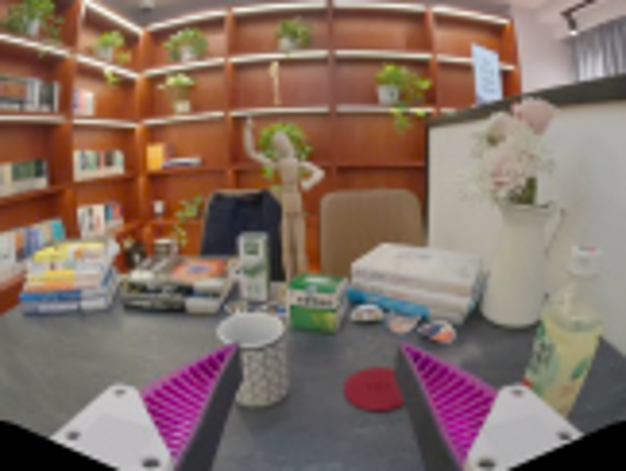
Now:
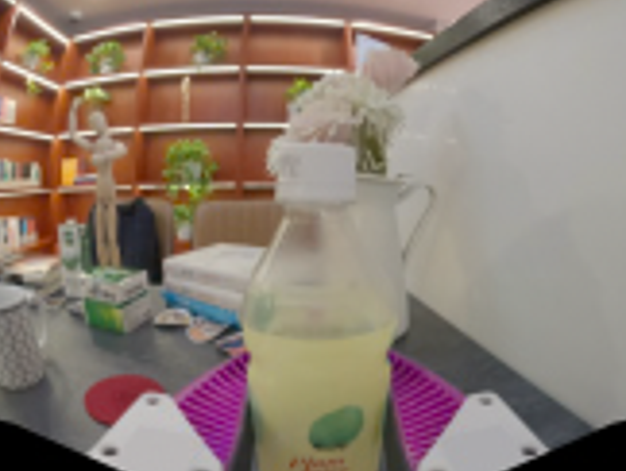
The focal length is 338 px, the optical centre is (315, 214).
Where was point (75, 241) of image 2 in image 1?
[259, 251]
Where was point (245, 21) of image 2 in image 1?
[328, 6]
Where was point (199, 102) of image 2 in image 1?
[288, 86]
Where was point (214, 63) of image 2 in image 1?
[302, 48]
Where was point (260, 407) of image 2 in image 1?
[559, 364]
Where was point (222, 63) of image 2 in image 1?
[310, 48]
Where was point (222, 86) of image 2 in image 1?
[310, 70]
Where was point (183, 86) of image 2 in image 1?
[272, 71]
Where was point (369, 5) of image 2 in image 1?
out of view
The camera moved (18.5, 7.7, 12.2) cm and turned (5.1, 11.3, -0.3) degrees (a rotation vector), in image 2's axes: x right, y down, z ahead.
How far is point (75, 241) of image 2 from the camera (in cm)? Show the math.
In image 1: (259, 251)
Lens distortion: too large to triangulate
Depth by eye ~ 47.4 cm
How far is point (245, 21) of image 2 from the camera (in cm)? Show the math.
In image 1: (328, 6)
Lens distortion: too large to triangulate
Depth by eye ~ 221.2 cm
